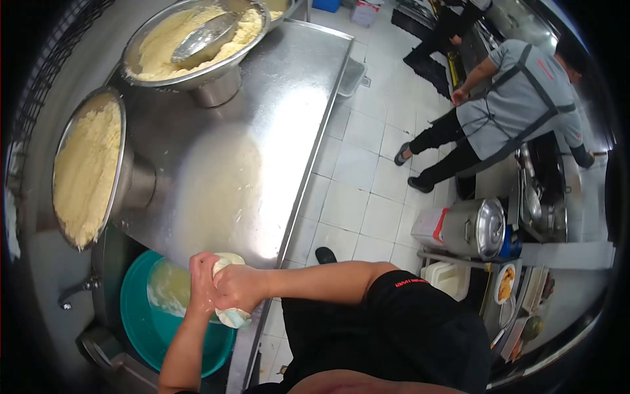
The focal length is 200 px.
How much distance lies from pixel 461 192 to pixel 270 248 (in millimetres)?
1838

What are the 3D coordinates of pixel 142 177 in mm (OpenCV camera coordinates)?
(-410, -46, 352)

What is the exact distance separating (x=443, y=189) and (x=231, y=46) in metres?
1.891

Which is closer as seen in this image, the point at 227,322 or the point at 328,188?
the point at 227,322

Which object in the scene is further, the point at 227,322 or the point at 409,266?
the point at 409,266

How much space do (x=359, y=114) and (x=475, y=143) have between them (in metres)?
0.987

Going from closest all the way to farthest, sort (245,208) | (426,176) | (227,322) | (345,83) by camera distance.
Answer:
(227,322), (245,208), (345,83), (426,176)

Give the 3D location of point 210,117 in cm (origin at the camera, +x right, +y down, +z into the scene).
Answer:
(-28.5, -21.8, 47.5)

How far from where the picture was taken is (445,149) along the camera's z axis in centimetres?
163.1

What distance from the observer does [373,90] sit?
1.558 metres

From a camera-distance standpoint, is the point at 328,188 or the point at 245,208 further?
the point at 328,188

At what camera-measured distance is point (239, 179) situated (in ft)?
1.482

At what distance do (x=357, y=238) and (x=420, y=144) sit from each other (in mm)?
770

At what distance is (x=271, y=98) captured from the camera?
492mm

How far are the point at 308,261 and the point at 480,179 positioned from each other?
1.363 m

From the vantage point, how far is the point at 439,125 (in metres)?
1.003

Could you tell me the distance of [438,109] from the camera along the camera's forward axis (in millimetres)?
1696

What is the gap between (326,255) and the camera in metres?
1.297

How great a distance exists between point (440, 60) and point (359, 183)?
2107mm

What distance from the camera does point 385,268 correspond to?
350mm

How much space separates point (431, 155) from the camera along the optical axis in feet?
5.026

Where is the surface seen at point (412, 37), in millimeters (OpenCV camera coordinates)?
(1293, -2083, 1779)

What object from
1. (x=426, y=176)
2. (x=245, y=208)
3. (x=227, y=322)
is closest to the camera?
(x=227, y=322)
